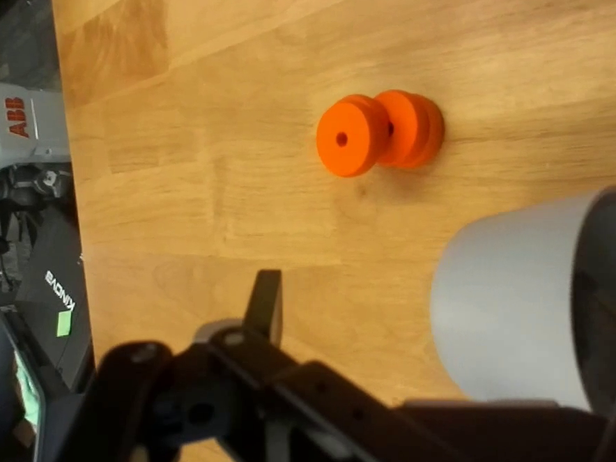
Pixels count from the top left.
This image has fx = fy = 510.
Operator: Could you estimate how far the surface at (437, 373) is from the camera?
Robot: Around 10.7 in.
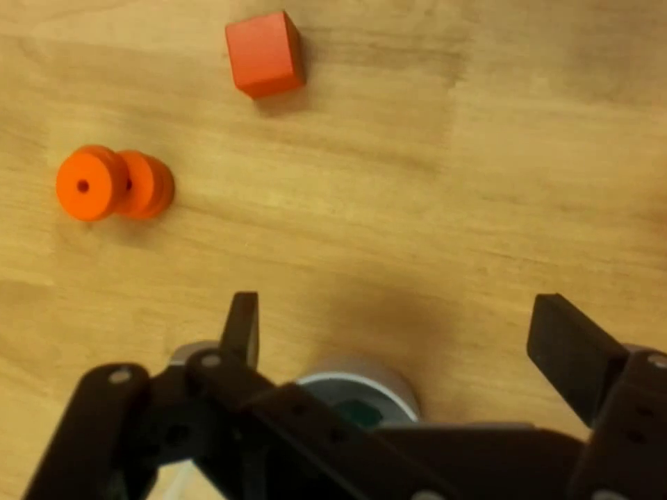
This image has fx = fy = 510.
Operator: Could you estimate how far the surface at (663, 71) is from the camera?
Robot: Around 10.1 in.
